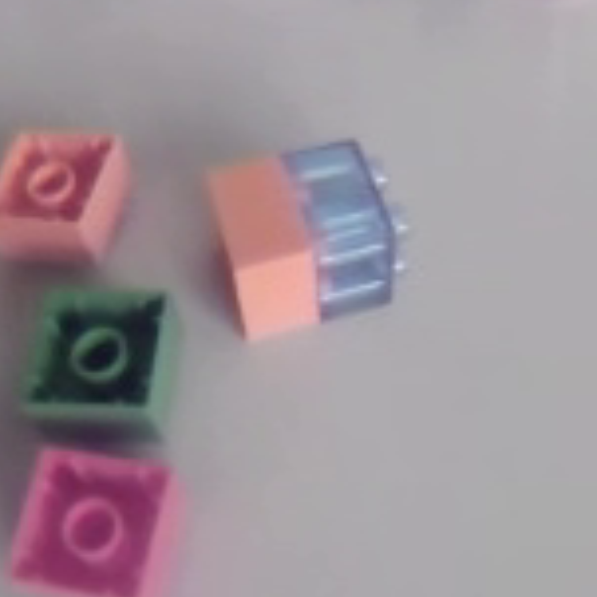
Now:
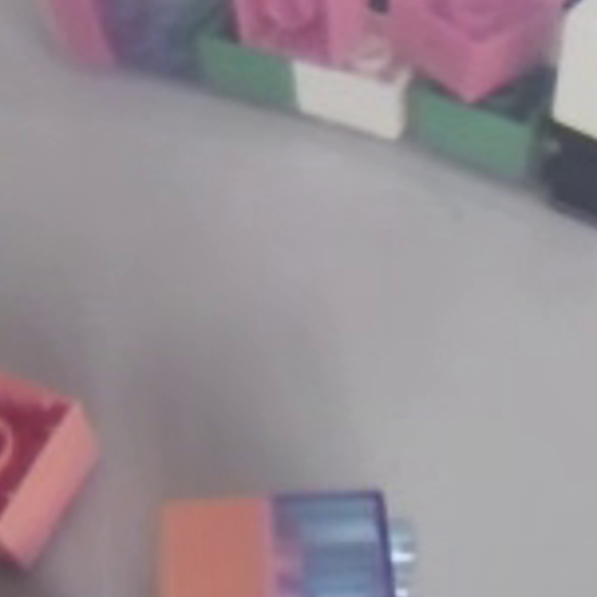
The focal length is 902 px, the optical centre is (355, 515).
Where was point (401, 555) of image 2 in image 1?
[379, 179]
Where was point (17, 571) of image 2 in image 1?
[94, 265]
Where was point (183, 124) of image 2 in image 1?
out of view
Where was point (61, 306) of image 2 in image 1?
[69, 98]
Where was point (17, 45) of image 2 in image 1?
out of view
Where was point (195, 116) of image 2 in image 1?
out of view
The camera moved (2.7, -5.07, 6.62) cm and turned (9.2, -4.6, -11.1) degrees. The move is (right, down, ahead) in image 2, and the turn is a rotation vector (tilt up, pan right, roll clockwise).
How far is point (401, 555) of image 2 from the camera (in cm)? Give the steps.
Same point in image 1: (379, 179)
Lens distortion: too large to triangulate
Estimated depth: about 15.3 cm
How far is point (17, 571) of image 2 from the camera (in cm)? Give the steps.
Same point in image 1: (94, 265)
Lens distortion: too large to triangulate
Estimated depth: about 17.9 cm
